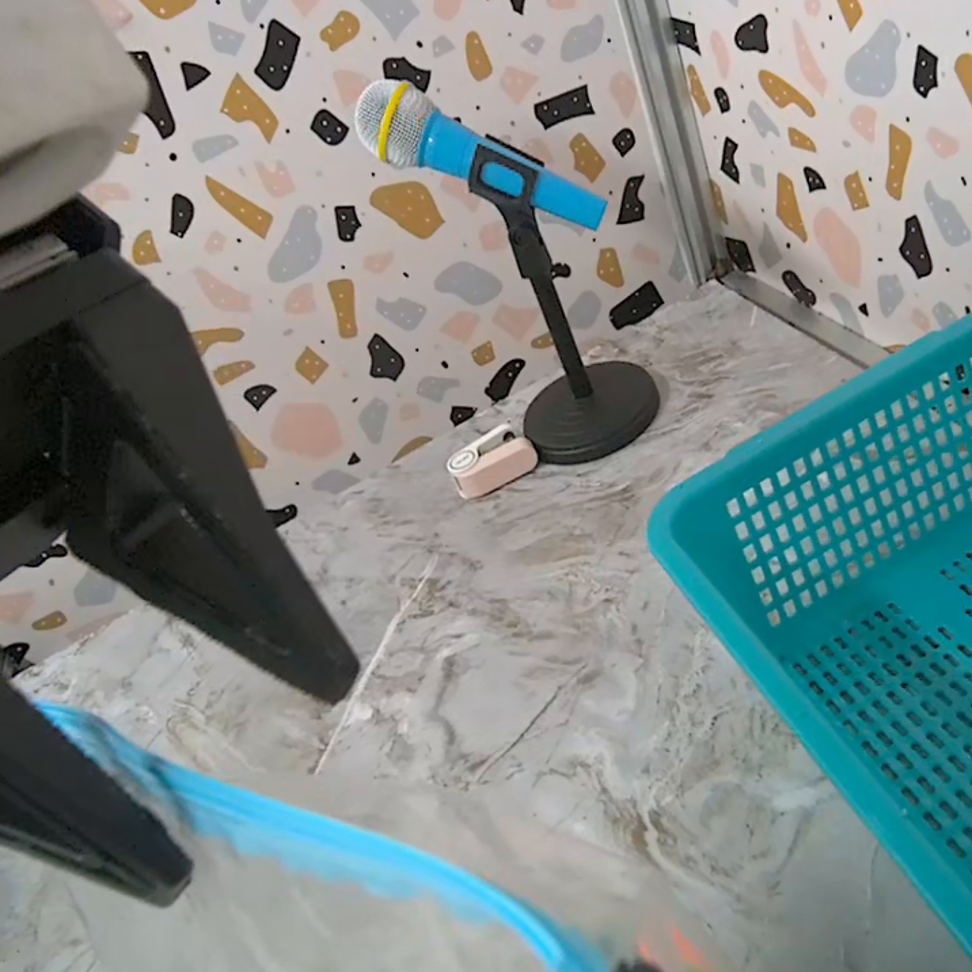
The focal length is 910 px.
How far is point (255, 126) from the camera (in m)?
0.72
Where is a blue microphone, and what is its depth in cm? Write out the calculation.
Location: (407, 132)
Endpoints: (358, 103), (600, 223)
Apparent size = √((600 - 358)² + (223 - 103)²) = 270 px
Real size ≈ 17.8 cm
Depth = focal length · real size / apparent size = 910 · 17.8 / 270 = 60.0 cm
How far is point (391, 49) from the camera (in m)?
0.73
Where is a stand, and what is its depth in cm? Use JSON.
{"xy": [589, 414], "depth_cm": 72.1}
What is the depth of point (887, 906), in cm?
39.1
